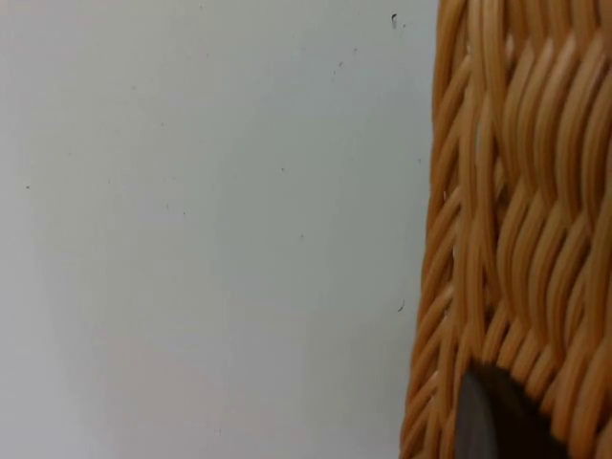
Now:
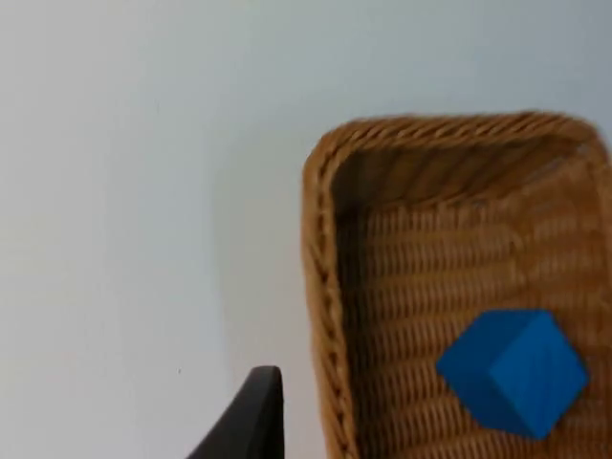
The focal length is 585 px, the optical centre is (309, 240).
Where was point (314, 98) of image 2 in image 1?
out of view
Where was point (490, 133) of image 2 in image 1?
out of view
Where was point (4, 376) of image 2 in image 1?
out of view
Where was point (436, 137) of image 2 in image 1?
out of view
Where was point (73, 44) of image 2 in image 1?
out of view
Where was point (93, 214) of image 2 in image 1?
out of view
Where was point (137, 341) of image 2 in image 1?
out of view
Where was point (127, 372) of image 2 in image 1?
out of view
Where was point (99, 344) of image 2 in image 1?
out of view
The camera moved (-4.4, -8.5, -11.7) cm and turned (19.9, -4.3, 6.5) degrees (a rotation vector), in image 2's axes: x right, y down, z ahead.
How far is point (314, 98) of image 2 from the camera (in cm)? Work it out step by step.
Same point in image 1: out of view, so can't triangulate
Depth: about 35.5 cm
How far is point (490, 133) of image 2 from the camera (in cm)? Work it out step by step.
Same point in image 1: out of view, so can't triangulate
Depth: about 31.6 cm
